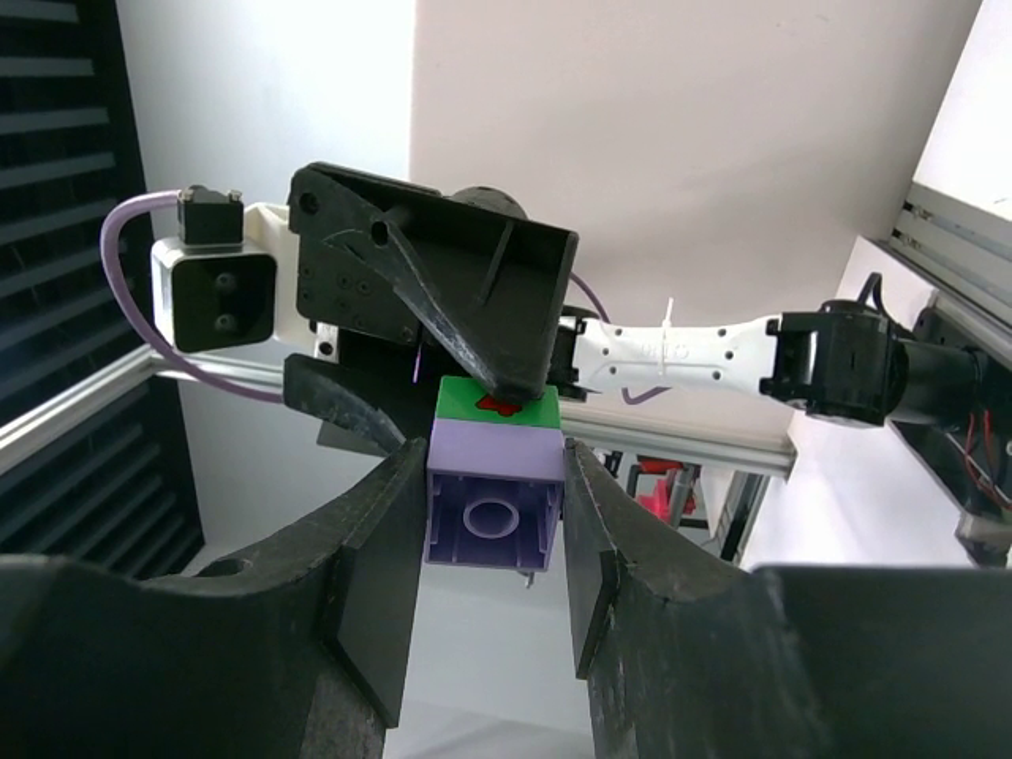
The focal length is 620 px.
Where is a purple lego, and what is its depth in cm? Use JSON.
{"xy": [497, 475], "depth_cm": 13.6}
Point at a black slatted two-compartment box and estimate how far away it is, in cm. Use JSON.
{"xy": [103, 497], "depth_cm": 319.8}
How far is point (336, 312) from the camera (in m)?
0.244
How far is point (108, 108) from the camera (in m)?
2.771
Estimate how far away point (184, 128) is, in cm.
264.4
